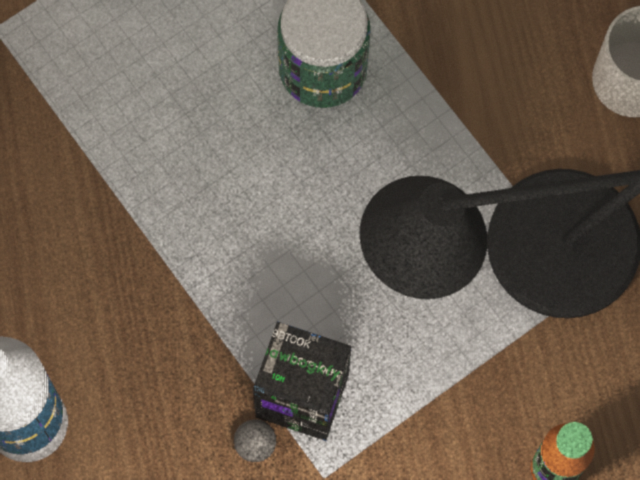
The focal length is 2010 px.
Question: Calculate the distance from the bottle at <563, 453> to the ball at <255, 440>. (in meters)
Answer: Best guess: 0.3 m.

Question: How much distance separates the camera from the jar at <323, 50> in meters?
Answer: I'd say 1.9 m.

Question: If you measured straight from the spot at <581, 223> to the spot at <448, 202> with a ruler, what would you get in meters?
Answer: 0.2 m

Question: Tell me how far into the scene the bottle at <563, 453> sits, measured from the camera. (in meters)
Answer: About 1.8 m.

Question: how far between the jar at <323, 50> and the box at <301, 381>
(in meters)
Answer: Approximately 0.3 m.

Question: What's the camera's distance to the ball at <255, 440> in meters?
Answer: 1.9 m from the camera.

